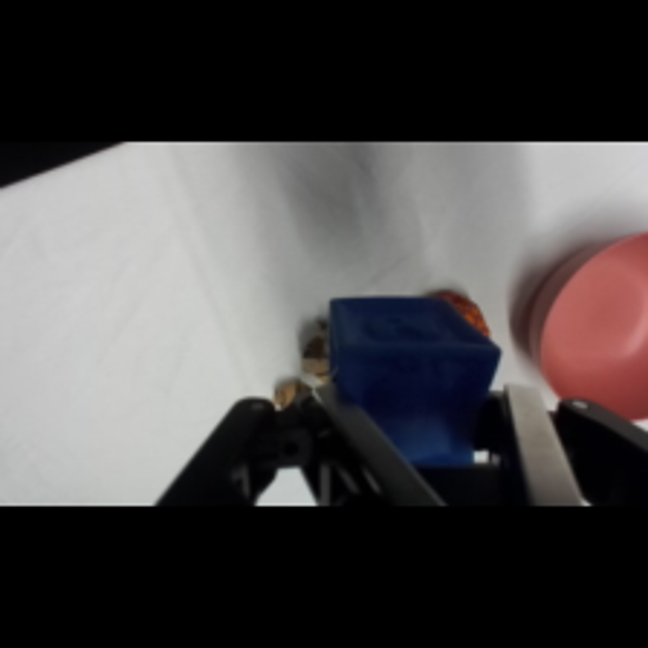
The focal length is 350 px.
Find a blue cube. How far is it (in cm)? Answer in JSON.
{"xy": [420, 368], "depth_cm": 11.2}
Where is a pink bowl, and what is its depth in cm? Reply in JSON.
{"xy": [591, 319], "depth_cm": 35.5}
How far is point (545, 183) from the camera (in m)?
0.32
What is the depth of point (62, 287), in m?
0.36
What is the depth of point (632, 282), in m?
0.34
